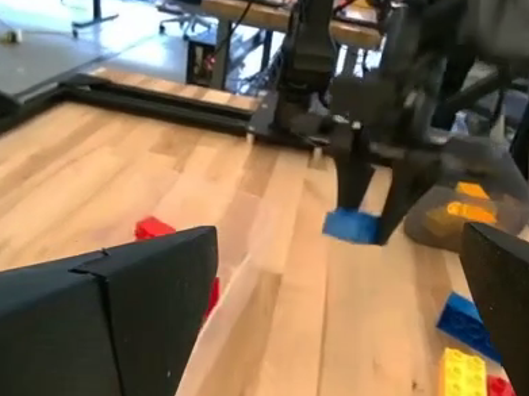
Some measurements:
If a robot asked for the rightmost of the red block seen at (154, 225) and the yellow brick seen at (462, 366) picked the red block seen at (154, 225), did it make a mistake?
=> yes
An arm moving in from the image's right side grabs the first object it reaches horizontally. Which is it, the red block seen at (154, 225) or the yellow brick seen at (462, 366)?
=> the yellow brick
